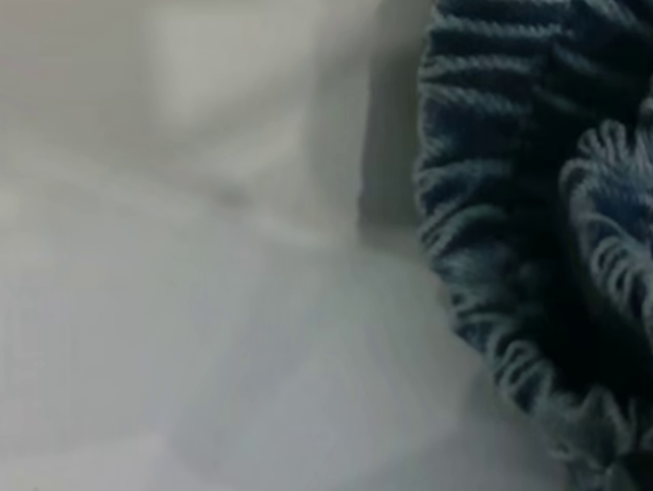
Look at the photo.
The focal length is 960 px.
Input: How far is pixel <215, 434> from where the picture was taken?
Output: The camera is 0.157 m from pixel <215, 434>.
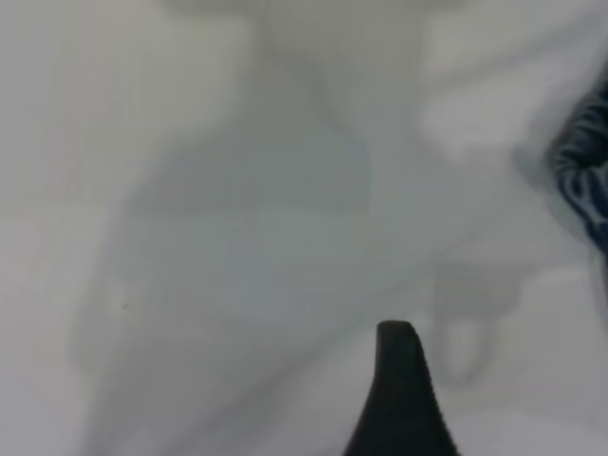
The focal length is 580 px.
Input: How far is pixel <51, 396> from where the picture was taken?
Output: The camera is 0.204 m from pixel <51, 396>.
